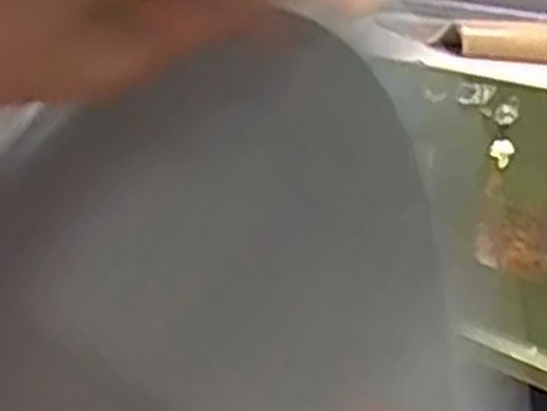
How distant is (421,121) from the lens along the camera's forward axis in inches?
39.00

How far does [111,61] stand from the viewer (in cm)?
20.2

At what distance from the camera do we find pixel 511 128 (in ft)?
2.994

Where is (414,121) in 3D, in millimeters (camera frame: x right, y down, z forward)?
(152, -91, 989)

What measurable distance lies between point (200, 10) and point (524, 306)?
2.643 ft

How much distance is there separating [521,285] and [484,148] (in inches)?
5.70

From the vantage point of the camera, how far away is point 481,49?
1.065m

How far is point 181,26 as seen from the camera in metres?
0.200

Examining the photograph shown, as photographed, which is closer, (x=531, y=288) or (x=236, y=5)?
(x=236, y=5)

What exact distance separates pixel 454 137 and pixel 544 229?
0.134 meters

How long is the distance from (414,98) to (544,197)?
171 mm

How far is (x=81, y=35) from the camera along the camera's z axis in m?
0.197

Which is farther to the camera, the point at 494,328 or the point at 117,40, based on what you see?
the point at 494,328

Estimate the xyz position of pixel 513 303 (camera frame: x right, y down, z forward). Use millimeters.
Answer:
(248, 102, 949)

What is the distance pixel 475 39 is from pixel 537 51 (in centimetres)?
7.5

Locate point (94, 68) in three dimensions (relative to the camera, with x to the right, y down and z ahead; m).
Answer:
(-0.041, -0.031, 0.202)

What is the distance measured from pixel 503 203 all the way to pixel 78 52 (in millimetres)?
789

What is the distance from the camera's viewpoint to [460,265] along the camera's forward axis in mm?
980

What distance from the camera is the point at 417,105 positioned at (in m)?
0.976

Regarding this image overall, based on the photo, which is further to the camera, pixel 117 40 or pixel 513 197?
pixel 513 197

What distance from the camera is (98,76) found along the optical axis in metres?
0.205
